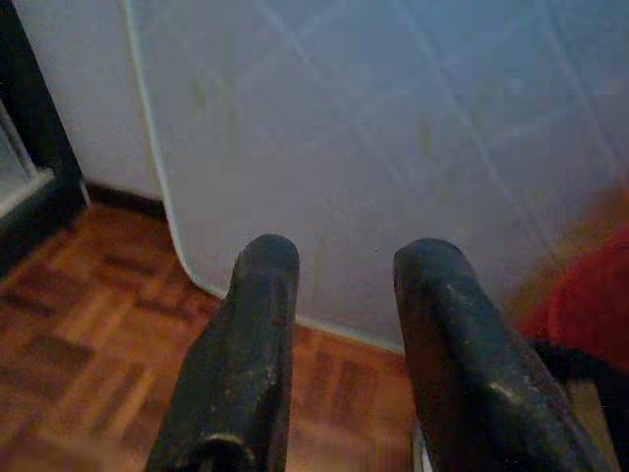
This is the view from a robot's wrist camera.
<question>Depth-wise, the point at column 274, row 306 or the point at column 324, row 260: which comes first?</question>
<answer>point at column 274, row 306</answer>
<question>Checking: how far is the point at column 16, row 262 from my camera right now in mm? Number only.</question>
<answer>779</answer>
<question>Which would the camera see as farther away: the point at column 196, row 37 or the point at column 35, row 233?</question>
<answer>point at column 35, row 233</answer>
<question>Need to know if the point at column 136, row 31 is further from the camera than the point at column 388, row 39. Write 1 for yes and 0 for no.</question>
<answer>1</answer>
